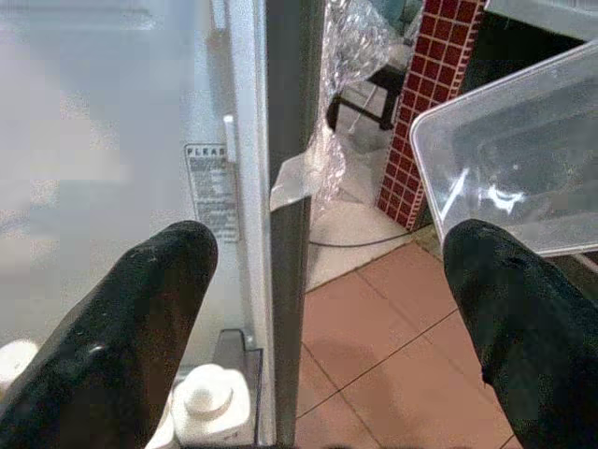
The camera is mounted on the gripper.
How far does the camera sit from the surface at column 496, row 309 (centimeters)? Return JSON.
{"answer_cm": 7.6}
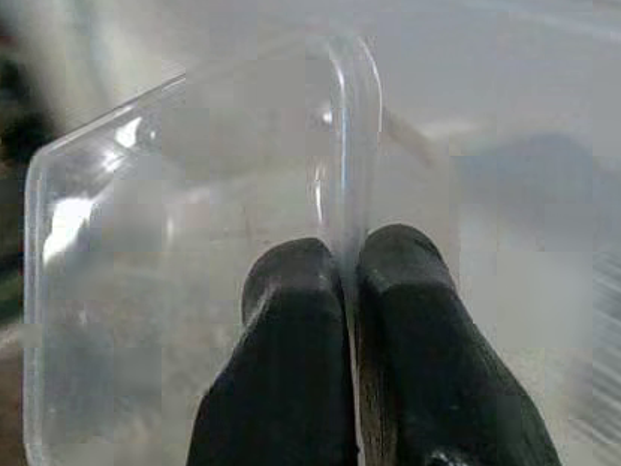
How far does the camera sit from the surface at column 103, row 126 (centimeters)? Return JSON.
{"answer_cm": 15.3}
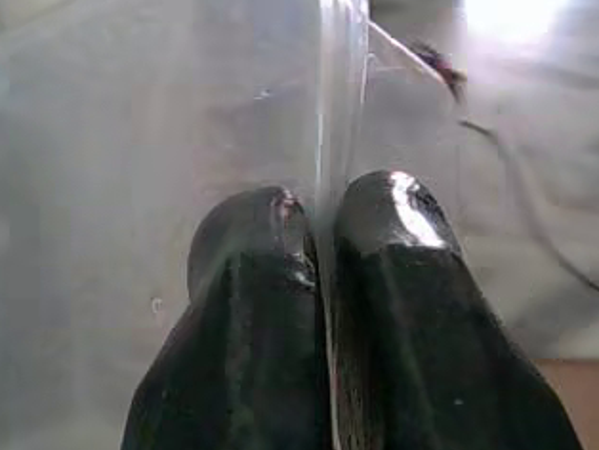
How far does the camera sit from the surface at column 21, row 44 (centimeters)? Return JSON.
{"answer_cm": 14.9}
